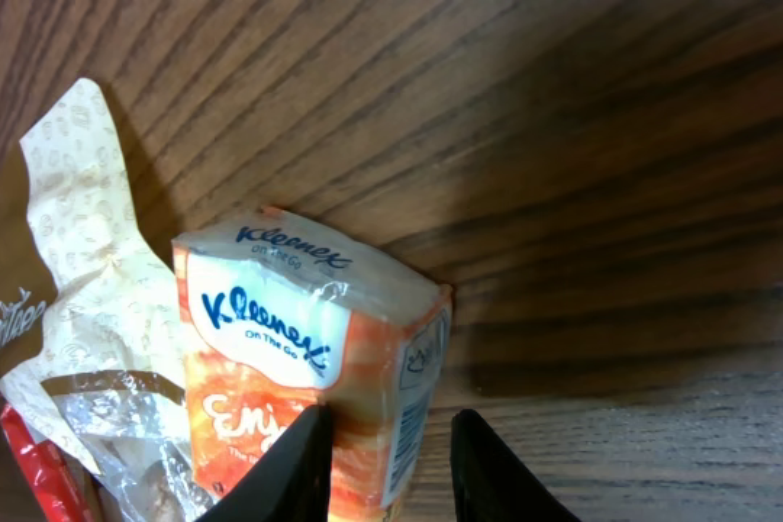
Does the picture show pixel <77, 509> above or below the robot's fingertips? below
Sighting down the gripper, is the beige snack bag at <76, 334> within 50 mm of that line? no
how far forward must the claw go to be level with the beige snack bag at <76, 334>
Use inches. 1.4
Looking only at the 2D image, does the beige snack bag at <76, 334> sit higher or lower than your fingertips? higher
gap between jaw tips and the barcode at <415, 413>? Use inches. 0.2
